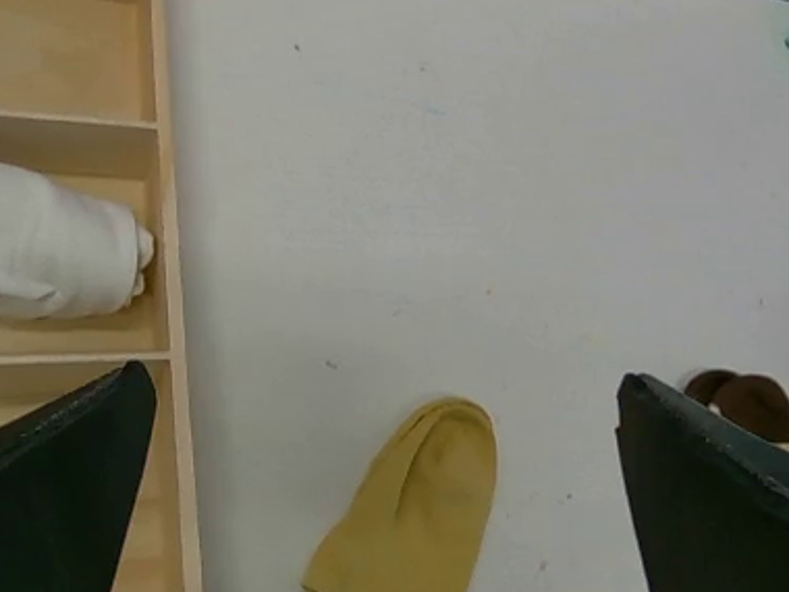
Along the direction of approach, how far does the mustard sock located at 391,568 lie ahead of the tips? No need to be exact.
2 in
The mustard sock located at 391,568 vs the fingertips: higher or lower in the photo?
lower
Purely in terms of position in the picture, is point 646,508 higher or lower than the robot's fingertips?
lower
